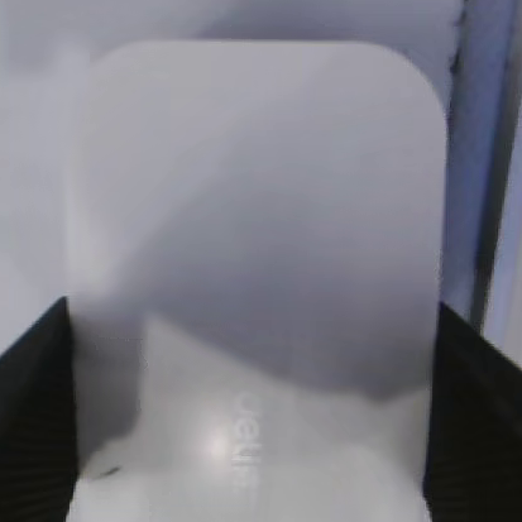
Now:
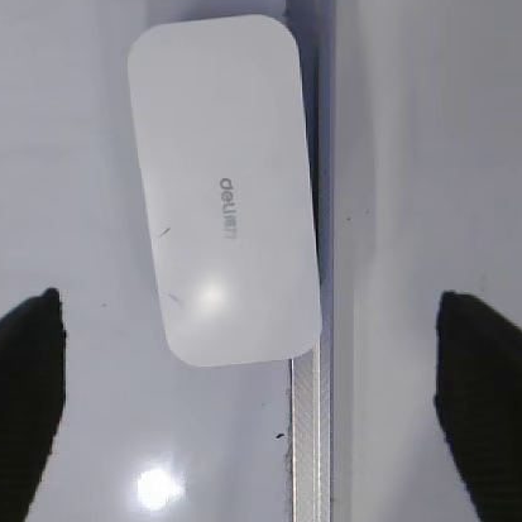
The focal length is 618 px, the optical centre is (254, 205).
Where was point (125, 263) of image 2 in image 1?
hidden
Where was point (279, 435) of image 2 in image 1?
out of view
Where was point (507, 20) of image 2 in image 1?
out of view
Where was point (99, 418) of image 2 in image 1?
out of view
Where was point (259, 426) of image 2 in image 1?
out of view
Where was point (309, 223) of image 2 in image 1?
hidden
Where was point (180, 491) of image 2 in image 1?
out of view
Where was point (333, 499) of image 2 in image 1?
out of view
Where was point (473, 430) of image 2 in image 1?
on the gripper
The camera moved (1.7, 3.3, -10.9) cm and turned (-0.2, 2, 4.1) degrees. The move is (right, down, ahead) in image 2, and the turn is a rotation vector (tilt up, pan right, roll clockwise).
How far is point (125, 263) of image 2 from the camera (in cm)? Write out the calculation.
Same point in image 1: hidden, so can't triangulate
Depth by eye ≈ 25.6 cm
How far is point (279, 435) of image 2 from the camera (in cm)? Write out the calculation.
Same point in image 1: out of view, so can't triangulate
Depth by eye ≈ 27.5 cm
